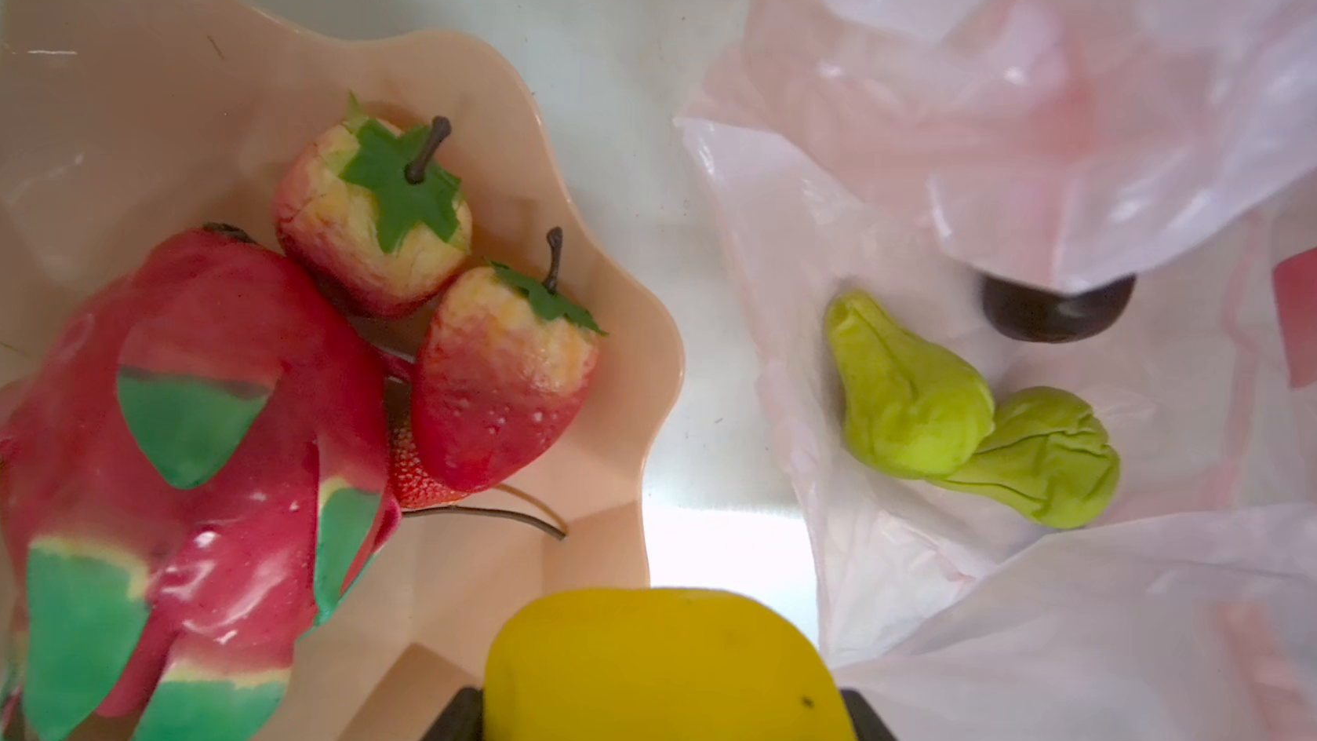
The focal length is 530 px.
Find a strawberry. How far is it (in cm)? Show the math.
Location: (504, 366)
Edge pixels: (411, 413), (594, 321)
Size in the image = √((594 - 411)² + (413 - 321)²) = 205 px
Physical size ≈ 6.5 cm
Depth = focal length × physical size / size in the image = 530 × 6.5 / 205 = 16.8 cm
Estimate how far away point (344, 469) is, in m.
0.146
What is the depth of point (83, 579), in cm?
11.5
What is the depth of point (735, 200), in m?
0.244
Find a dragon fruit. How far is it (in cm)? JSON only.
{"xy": [196, 504], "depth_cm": 12.5}
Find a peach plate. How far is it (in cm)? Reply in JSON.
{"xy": [39, 151], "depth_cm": 17.9}
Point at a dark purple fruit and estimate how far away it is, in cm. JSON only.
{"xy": [1033, 314], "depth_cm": 26.1}
